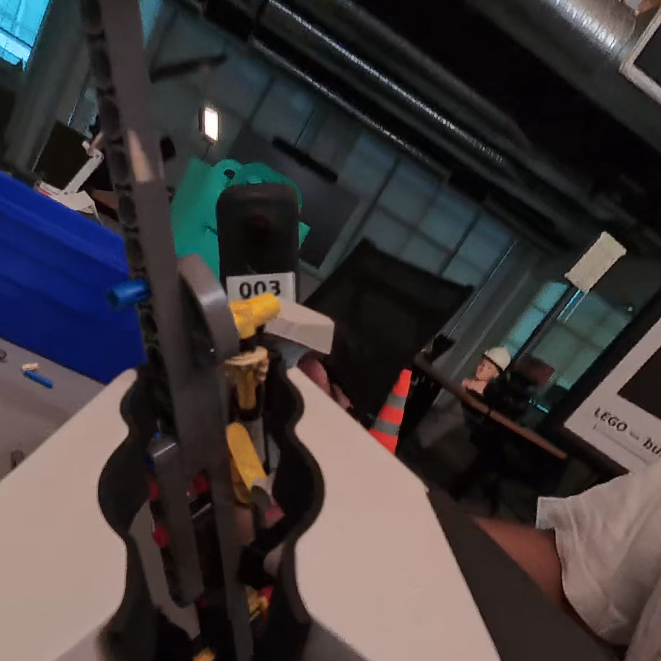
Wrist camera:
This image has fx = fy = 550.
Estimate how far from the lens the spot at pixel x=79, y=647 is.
57 millimeters
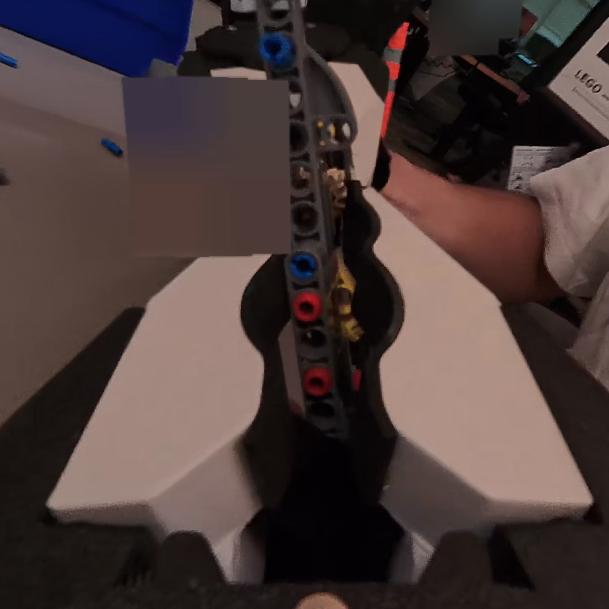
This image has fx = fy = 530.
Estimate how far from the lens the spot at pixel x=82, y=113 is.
363 millimeters
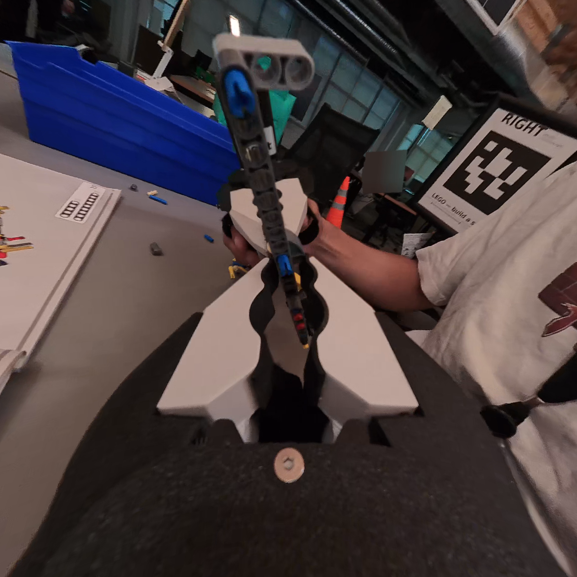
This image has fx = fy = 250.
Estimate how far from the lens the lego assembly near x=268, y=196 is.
90 millimeters
